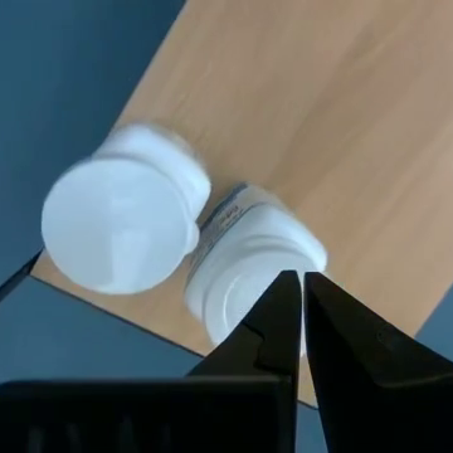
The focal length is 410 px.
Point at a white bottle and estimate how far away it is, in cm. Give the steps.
Position in the image: (126, 200)
Opposite edges: (84, 159), (174, 268)
Span in pixels = √((174 - 84)² + (268 - 159)²) = 141 px
True span ≈ 3.5 cm
Distance from the camera = focal length × true span / span in pixels = 410 × 3.5 / 141 = 10.2 cm
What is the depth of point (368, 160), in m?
0.20
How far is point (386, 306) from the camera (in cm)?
21.9
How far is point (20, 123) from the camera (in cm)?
20.7
